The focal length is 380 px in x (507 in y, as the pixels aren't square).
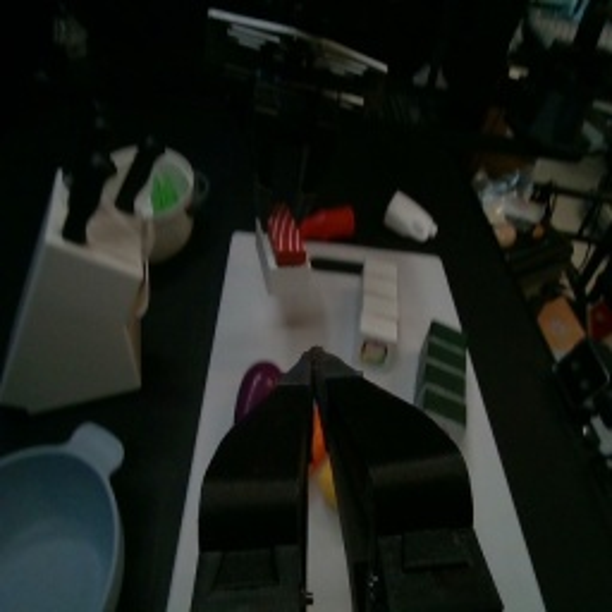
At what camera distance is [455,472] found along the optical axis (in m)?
0.07

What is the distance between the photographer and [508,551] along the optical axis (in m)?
0.31

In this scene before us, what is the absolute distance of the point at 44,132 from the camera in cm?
55.2

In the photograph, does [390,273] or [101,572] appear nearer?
[101,572]

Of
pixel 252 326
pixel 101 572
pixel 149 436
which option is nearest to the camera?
pixel 101 572

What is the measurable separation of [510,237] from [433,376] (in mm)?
741

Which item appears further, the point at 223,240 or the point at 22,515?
the point at 223,240

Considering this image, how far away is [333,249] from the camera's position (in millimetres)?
492

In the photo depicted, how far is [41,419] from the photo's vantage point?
319 millimetres

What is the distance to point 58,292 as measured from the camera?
0.26m

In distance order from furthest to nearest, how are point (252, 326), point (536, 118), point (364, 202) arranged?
1. point (536, 118)
2. point (364, 202)
3. point (252, 326)

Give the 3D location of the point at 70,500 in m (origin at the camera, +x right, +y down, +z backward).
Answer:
(-0.166, 0.101, -0.260)

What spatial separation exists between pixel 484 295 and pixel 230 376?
0.33 meters

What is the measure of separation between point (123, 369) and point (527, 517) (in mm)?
368

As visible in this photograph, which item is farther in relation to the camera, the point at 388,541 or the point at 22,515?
the point at 22,515

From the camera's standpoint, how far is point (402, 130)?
2.287 ft

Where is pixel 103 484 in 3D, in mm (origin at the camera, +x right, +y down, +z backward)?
(-134, 86, -245)

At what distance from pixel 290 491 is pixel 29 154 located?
0.62 meters

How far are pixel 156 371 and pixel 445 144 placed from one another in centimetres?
58.5

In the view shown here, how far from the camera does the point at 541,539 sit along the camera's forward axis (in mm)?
320

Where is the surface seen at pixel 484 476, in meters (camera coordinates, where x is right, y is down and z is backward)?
(0.163, 0.116, -0.343)

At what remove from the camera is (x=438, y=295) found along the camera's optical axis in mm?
471
